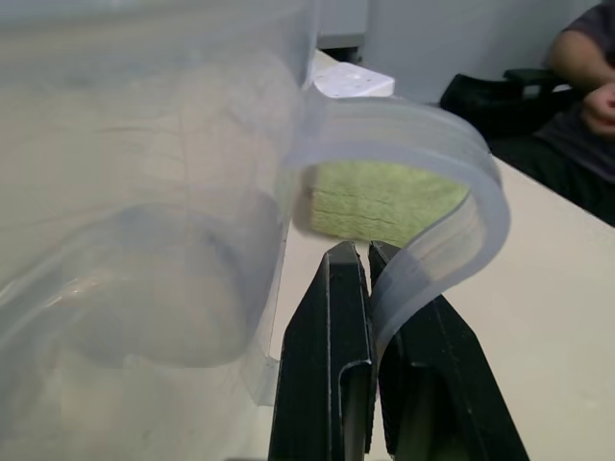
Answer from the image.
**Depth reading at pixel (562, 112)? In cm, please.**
86

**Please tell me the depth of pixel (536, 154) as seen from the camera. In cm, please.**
86

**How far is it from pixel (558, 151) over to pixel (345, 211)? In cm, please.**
85

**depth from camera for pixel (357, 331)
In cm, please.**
6

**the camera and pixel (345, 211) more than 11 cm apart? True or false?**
True

